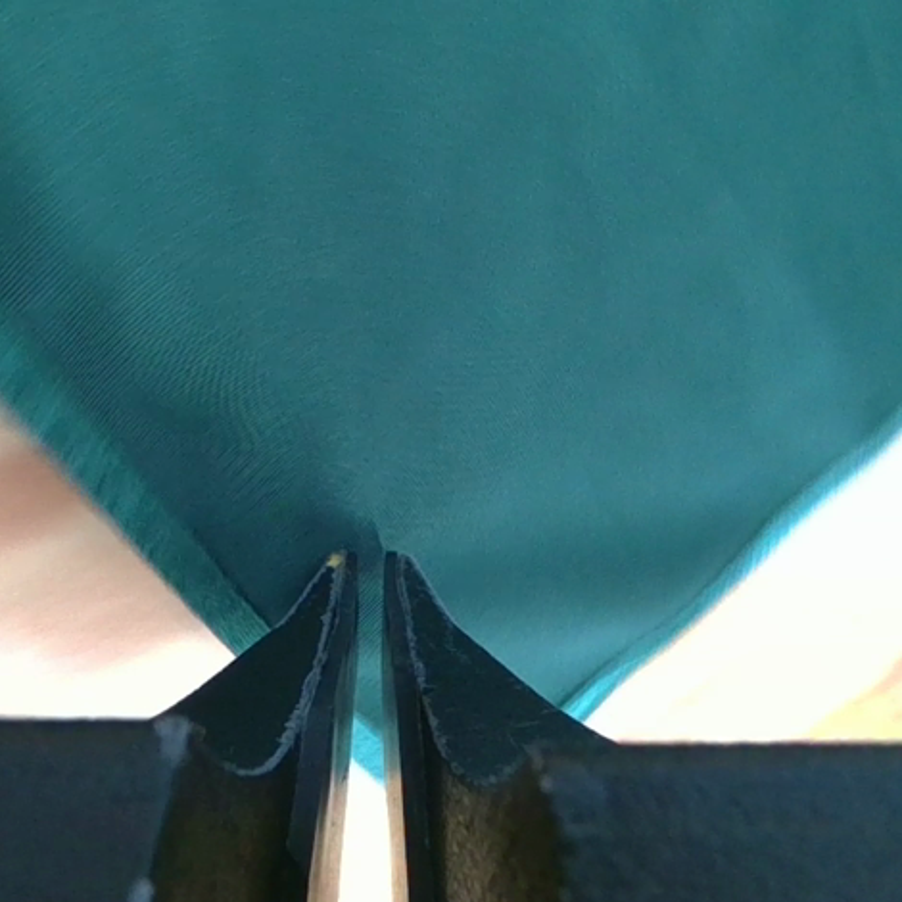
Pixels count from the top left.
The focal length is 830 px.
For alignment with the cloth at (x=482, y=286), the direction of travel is right.
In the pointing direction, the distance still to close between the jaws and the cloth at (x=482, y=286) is 3.1 cm.
